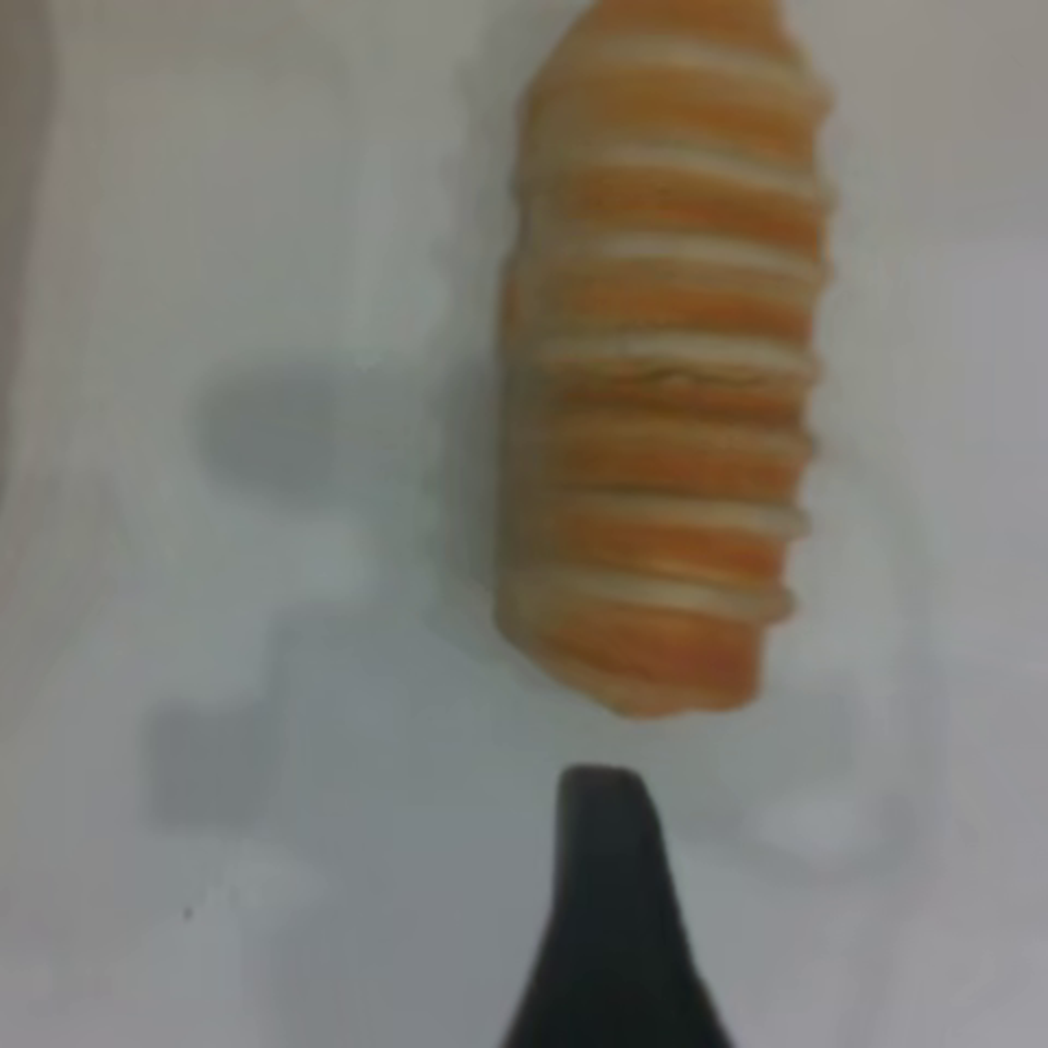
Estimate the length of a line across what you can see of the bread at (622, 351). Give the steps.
Real size ≈ 6.3 cm
Edges: (498, 341), (818, 368)
Size in the image = √((818 − 498)² + (368 − 341)²) = 321 px
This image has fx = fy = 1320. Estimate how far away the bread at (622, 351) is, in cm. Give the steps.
Distance = focal length × real size ÷ size in the image = 1320 × 6.3 ÷ 321 = 25.9 cm
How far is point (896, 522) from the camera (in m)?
0.30
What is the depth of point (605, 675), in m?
0.25
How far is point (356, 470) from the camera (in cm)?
28.1
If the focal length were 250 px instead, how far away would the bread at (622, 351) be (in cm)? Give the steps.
Distance = focal length × real size ÷ size in the image = 250 × 6.3 ÷ 321 = 4.9 cm
